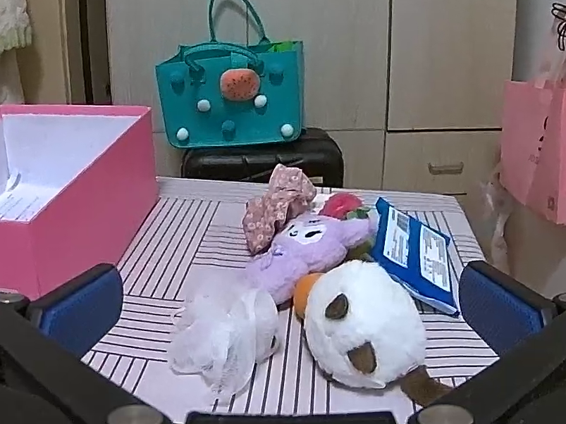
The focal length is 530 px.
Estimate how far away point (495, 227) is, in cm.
127.7
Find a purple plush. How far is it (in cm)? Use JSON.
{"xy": [315, 250], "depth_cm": 41.0}
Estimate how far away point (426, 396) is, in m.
0.301
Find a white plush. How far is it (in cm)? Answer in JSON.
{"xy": [364, 327], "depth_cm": 29.9}
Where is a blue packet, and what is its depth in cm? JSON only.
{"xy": [414, 253], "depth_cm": 43.7}
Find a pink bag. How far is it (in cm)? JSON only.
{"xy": [548, 148], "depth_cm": 96.7}
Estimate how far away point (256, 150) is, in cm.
114.4
